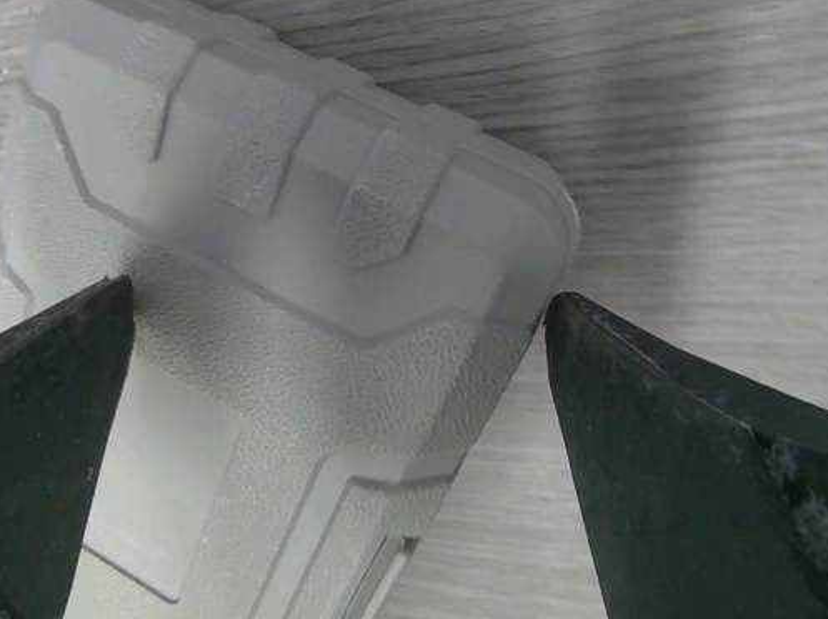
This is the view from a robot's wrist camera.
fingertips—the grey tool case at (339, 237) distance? The grey tool case at (339, 237) is 0.023 metres away.
